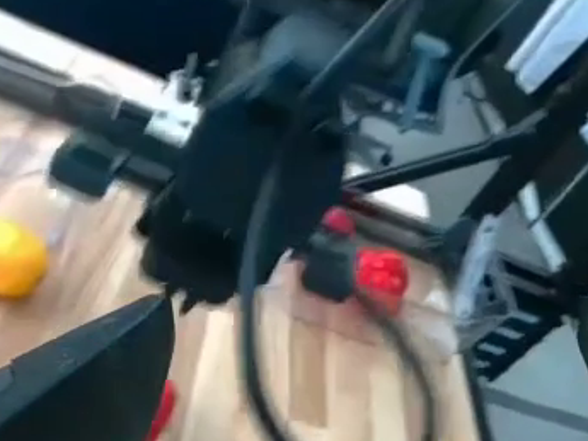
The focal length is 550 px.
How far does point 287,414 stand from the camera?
51.3 cm

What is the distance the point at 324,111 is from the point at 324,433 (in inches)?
15.36

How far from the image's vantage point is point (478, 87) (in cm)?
394.4

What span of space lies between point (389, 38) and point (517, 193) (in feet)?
1.744

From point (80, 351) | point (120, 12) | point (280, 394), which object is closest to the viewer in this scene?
point (80, 351)

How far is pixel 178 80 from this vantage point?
0.821 m

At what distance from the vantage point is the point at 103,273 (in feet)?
1.785

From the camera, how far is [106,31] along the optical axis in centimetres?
164.1

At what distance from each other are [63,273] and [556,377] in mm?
2117

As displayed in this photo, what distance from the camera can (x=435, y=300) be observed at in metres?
0.730

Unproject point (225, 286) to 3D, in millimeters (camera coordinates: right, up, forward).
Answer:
(-33, -33, 273)

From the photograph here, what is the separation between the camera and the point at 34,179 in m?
0.596

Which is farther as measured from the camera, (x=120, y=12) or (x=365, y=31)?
(x=120, y=12)

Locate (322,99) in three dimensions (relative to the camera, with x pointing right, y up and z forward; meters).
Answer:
(0.011, 0.045, 0.204)

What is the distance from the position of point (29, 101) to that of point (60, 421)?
68.4cm

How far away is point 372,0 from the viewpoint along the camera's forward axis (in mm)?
245

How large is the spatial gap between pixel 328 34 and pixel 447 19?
203.4 cm

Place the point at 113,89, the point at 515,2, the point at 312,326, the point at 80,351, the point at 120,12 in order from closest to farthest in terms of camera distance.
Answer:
1. the point at 80,351
2. the point at 312,326
3. the point at 113,89
4. the point at 120,12
5. the point at 515,2

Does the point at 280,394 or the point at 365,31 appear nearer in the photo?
the point at 365,31

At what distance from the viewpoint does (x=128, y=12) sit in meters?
1.600

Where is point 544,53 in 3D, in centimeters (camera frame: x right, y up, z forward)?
(162.7, 108.4, 347.8)

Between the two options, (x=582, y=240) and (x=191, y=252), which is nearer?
(x=191, y=252)

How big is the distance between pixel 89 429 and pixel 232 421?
1.419 ft
